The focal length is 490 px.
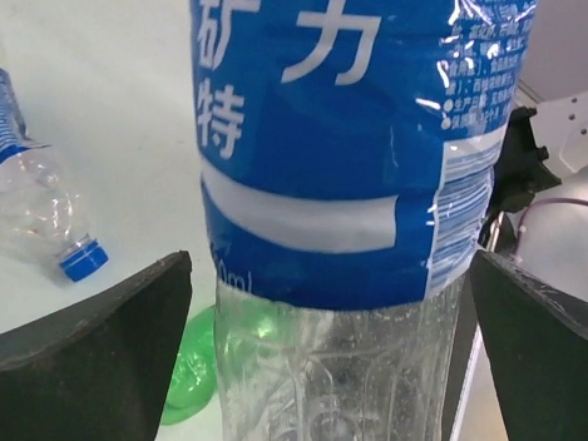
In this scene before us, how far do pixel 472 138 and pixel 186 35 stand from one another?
496mm

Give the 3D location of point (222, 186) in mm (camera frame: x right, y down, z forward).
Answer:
(-13, -6, 89)

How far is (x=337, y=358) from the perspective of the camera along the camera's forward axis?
10.5 cm

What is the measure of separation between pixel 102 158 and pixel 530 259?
1.670ft

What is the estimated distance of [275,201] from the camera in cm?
8.2

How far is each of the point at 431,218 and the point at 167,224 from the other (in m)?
0.377

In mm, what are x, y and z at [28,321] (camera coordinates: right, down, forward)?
(-189, 72, 367)

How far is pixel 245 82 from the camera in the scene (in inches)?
3.02

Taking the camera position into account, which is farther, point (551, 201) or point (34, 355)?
point (551, 201)

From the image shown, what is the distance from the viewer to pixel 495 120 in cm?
8.3

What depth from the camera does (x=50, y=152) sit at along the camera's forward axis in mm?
372

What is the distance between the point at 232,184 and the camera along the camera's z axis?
86 mm

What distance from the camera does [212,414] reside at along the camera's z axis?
393 millimetres

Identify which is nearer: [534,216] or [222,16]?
[222,16]

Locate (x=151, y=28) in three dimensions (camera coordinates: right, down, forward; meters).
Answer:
(-0.145, -0.196, 0.504)

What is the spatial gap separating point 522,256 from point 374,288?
1.920 ft

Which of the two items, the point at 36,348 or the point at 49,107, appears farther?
the point at 49,107

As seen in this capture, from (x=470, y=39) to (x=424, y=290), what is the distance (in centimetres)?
4.3

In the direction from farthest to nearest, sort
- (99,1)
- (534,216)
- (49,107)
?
1. (534,216)
2. (99,1)
3. (49,107)

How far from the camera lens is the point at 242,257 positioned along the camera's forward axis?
92mm

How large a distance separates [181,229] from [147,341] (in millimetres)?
327

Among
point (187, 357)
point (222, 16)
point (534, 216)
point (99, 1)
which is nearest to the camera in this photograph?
point (222, 16)

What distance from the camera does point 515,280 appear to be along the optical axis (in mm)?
111
